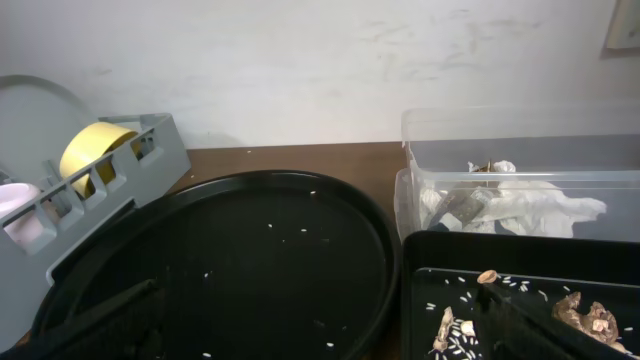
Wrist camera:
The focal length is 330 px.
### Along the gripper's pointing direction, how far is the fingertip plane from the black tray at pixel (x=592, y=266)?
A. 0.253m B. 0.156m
B. 0.156m

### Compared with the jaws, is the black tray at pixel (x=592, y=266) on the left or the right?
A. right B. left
A. right

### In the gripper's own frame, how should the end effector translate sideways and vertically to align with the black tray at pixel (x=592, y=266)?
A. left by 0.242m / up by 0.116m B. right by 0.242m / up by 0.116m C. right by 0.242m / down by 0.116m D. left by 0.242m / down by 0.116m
C. right by 0.242m / down by 0.116m

